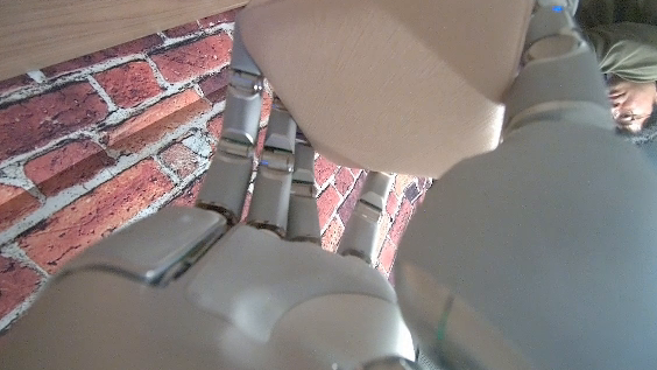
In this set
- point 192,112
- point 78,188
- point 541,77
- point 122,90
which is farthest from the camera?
point 192,112

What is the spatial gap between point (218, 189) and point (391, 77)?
70 mm

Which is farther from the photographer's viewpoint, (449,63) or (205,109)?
(205,109)

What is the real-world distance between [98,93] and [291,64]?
461 mm

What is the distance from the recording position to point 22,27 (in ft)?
0.945

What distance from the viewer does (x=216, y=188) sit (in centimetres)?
9.2

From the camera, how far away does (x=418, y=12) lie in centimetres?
7.2

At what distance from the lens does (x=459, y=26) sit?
0.231ft

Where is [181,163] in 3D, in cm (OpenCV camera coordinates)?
(-25.4, -3.3, 45.0)

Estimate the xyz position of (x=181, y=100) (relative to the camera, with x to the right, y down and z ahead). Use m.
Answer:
(-0.272, -0.143, 0.481)

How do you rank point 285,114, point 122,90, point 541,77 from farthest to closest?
point 122,90 → point 285,114 → point 541,77

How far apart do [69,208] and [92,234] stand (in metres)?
0.041

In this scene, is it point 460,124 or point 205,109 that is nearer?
point 460,124

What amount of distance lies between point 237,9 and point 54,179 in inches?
19.31

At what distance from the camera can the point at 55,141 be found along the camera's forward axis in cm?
35.4

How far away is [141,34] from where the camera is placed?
17.73 inches

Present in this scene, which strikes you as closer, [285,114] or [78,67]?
[285,114]

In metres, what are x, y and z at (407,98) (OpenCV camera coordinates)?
(0.028, -0.028, 0.091)

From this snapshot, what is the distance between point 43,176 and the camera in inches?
13.43

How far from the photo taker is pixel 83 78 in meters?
0.389

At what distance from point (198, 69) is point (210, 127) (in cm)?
11.8

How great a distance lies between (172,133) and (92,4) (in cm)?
18.0

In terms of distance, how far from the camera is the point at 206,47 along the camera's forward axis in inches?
21.41
